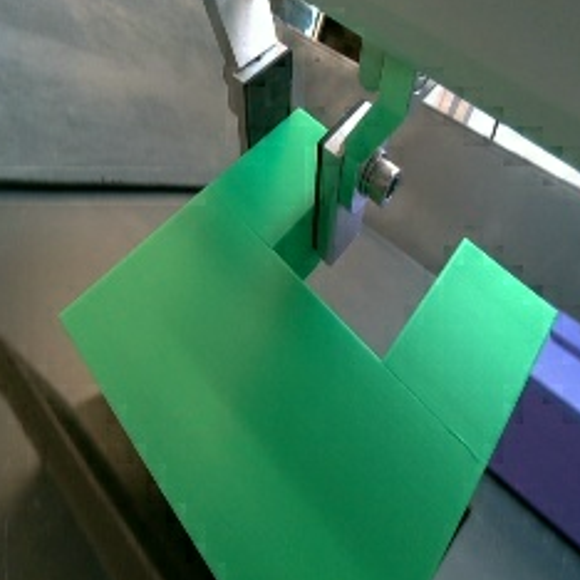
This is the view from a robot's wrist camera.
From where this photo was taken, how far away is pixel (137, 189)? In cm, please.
Roughly 31.1 centimeters.
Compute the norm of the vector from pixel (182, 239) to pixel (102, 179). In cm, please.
It's about 19.8 centimeters.
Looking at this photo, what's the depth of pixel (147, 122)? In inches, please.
Pixel (147, 122) sits about 12.8 inches away.
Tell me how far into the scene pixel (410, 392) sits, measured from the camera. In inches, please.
Looks like 3.9 inches.
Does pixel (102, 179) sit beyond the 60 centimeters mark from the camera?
No
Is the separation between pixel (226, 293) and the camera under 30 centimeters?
Yes
